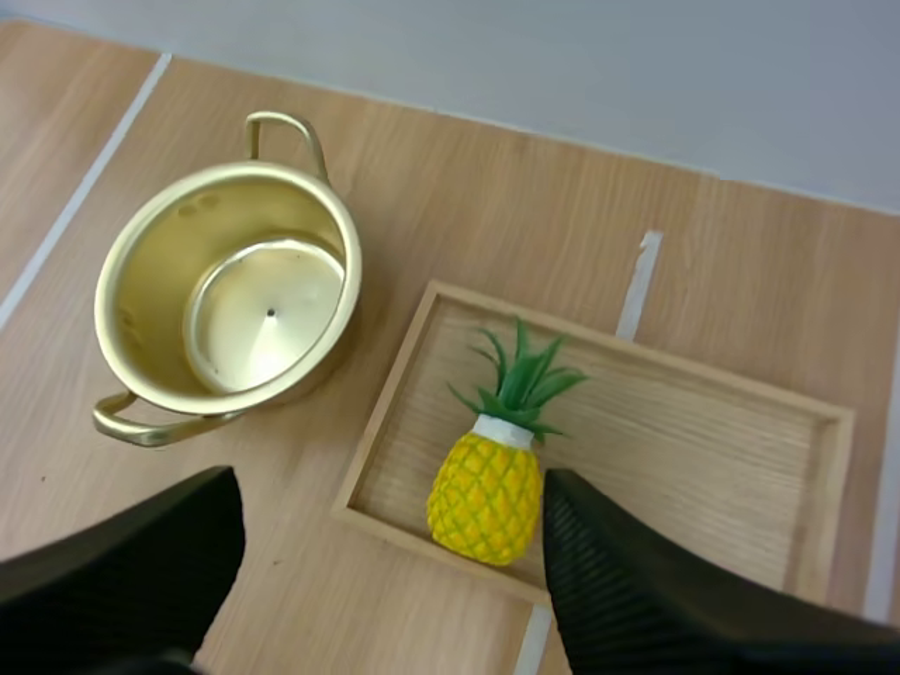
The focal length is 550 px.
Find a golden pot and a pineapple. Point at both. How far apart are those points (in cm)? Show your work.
Golden pot: at (229, 281), depth ≈ 39.8 cm
Pineapple: at (488, 484), depth ≈ 27.5 cm
Offset across the image ≈ 21.5 cm
Depth offset = 39.8 − 27.5 = 12.3 cm
Total distance = √(offset across the image² + depth offset²) = √(21.5² + 12.3²) = 24.8 cm
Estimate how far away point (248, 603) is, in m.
0.330
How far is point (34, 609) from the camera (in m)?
0.062
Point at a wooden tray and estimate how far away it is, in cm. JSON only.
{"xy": [729, 463], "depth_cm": 31.8}
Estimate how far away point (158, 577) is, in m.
0.085
